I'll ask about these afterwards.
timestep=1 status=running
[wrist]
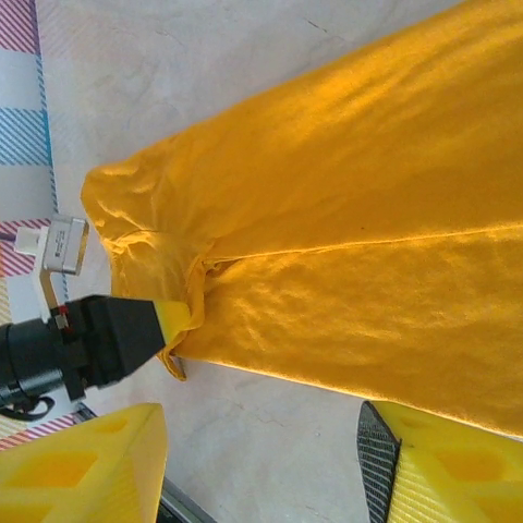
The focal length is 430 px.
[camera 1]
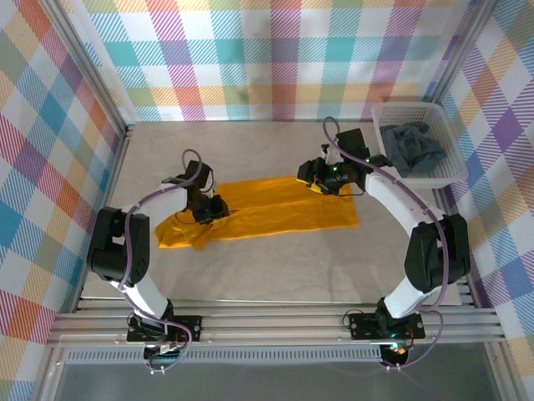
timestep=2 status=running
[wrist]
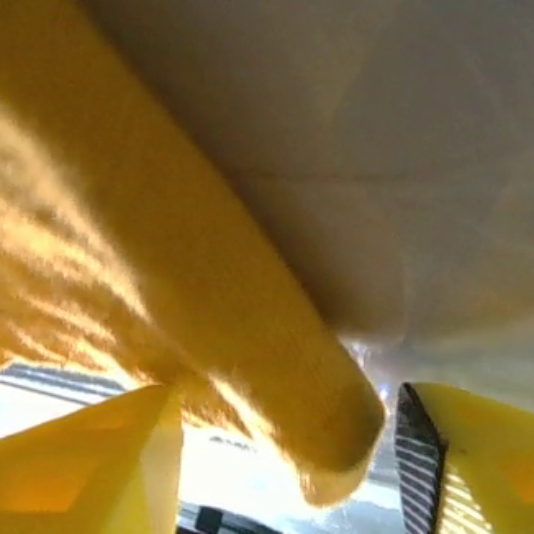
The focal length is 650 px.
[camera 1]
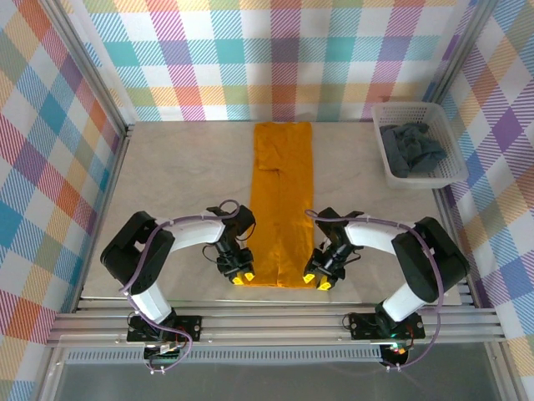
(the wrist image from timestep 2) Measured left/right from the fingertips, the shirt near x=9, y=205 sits 3 centimetres left.
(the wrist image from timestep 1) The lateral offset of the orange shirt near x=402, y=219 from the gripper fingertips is 8 centimetres right.
